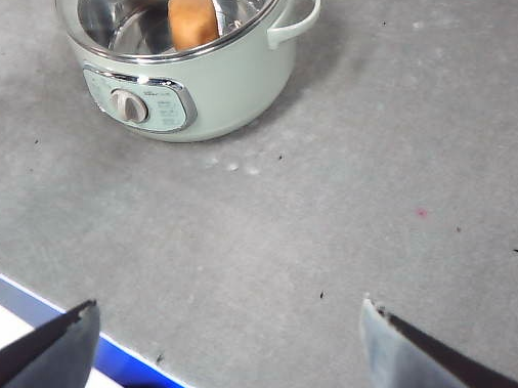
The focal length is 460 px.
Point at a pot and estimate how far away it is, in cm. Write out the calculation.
Location: (197, 93)
Edges: (79, 60), (294, 60)
Size in the image = 294 − 79 = 215 px
Actual size ≈ 22.3 cm
Depth = focal length × actual size ÷ size in the image = 460 × 22.3 ÷ 215 = 47.7 cm
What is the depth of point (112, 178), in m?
0.526
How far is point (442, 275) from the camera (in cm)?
42.8
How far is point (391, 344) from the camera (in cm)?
11.4
